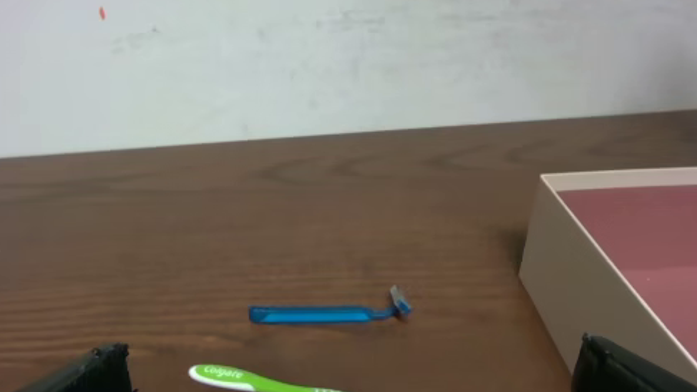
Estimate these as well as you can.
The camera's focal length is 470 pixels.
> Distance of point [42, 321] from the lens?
Its depth is about 13.3 inches.
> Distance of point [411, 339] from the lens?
Its depth is about 12.5 inches.
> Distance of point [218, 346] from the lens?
Its depth is about 12.4 inches.
